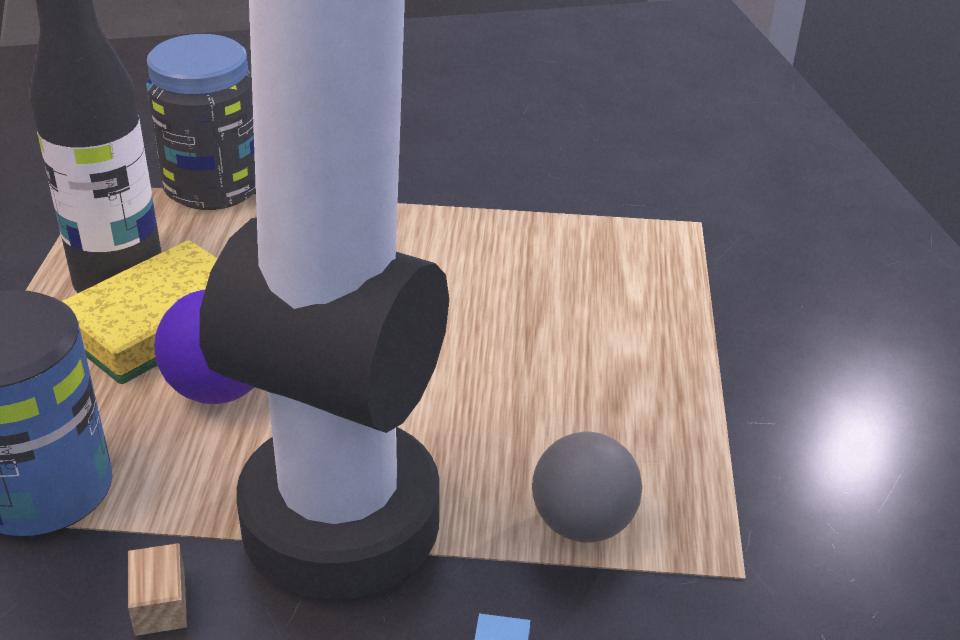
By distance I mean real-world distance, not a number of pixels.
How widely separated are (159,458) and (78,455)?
0.068 meters

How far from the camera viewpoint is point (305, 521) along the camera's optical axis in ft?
1.938

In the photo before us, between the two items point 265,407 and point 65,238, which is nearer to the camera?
point 265,407

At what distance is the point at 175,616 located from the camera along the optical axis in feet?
1.887

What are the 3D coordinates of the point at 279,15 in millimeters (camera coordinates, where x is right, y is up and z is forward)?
(-74, 113, 446)

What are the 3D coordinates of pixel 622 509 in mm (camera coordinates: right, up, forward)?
(71, -94, 601)

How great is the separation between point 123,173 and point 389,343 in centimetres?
29.9

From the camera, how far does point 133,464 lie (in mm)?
667

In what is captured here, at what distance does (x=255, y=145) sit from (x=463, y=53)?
2.022 ft

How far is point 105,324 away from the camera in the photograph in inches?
28.36

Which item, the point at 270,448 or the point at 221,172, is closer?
the point at 270,448

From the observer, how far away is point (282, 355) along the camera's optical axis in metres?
0.518

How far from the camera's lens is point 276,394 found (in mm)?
551

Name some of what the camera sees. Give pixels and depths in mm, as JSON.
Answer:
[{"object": "ball", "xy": [587, 487], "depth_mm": 595}]

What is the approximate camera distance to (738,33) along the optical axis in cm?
112.8

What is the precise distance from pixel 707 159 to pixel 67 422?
0.548m

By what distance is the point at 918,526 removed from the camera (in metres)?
0.647

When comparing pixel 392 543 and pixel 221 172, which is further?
pixel 221 172
